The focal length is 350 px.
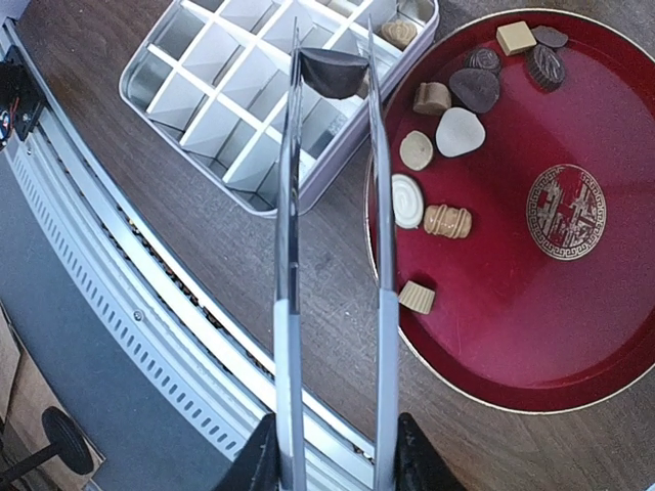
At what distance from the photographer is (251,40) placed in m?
0.200

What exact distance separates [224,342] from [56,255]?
0.244 meters

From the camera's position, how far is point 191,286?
0.285 meters

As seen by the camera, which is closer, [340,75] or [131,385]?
[340,75]

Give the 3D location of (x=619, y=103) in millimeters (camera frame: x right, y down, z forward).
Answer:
(228, -110, 193)

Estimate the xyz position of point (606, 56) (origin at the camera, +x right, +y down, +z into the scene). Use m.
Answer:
(0.221, -0.150, 0.190)

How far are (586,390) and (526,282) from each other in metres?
0.110

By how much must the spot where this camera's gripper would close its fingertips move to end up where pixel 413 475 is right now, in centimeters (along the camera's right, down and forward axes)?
(1.6, -0.4, -2.9)

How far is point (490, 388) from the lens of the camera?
0.752 ft

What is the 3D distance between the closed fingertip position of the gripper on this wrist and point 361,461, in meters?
0.228

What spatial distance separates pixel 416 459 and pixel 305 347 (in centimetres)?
20.9

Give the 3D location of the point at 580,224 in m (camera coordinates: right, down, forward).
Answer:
(0.184, -0.014, 0.211)

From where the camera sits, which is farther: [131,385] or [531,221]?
[131,385]

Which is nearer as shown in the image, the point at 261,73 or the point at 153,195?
the point at 261,73

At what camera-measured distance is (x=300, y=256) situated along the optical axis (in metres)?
0.262

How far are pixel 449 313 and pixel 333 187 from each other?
0.411 ft

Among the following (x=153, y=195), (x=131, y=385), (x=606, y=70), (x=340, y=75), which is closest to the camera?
(x=340, y=75)

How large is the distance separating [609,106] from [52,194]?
22.07 inches

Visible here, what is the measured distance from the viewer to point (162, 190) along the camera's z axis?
11.14 inches

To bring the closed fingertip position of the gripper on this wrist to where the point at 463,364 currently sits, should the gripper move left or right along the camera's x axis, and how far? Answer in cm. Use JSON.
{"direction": "right", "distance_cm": 9.7}

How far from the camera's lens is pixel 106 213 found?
0.299 metres

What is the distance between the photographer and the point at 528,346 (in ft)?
0.750

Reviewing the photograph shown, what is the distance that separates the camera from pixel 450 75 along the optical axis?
21.7cm

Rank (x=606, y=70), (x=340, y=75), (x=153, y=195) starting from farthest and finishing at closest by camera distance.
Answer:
1. (x=153, y=195)
2. (x=606, y=70)
3. (x=340, y=75)

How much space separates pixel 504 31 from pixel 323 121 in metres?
0.151

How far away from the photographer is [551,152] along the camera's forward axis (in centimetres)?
21.2

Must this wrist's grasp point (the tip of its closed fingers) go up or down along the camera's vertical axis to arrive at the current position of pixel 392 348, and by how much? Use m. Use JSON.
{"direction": "up", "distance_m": 0.029}
